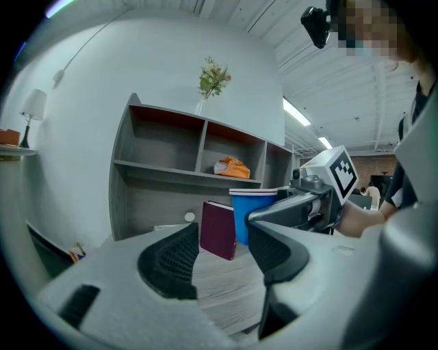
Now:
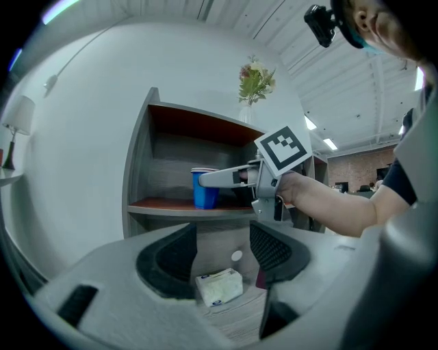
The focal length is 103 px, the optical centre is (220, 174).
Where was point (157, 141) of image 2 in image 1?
[138, 126]
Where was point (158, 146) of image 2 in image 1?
[139, 129]
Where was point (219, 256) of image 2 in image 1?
[175, 213]
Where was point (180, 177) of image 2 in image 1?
[150, 150]
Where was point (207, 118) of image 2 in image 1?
[163, 112]
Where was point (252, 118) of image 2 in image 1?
[204, 110]
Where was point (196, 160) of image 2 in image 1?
[162, 140]
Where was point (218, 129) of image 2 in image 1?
[174, 118]
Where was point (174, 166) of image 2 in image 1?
[148, 143]
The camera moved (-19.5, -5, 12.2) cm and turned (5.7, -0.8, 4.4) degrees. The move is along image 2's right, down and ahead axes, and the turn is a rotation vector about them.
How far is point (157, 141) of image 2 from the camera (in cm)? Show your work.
Same point in image 1: (138, 126)
Lens distortion: too large to triangulate
Depth ~ 28.4 cm
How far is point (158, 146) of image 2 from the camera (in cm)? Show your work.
Same point in image 1: (139, 129)
Lens distortion: too large to triangulate
Depth ~ 28.4 cm
